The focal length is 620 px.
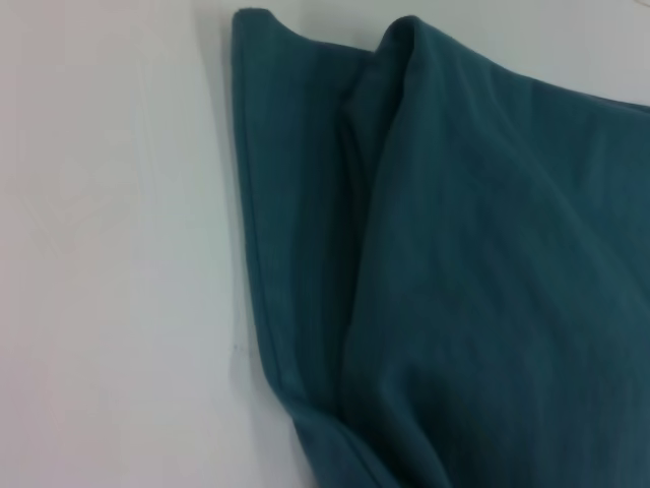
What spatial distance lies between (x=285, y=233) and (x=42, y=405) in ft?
0.294

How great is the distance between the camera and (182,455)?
0.598 feet

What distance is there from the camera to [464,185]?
22.6cm

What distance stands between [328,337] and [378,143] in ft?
0.235

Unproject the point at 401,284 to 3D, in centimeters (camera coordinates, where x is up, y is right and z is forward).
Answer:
(-1.2, 2.7, 20.0)

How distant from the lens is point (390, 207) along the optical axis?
8.18 inches

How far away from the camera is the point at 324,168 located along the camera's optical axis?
22.5 centimetres

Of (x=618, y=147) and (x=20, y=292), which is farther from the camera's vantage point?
(x=618, y=147)

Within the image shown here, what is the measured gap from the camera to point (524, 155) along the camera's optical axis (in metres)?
0.255

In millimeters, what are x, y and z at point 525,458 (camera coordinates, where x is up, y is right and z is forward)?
(-65, 65, 195)

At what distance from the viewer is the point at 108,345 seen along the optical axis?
18.3 cm

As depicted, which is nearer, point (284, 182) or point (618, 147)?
point (284, 182)

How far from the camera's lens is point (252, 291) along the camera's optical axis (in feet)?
0.671

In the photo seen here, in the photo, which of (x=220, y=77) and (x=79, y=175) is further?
(x=220, y=77)

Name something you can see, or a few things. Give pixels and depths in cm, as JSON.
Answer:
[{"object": "shirt", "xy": [478, 286], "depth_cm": 21.0}]

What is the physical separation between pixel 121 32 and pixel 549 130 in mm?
191

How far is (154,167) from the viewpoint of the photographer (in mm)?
210

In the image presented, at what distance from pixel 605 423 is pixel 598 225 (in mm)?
101
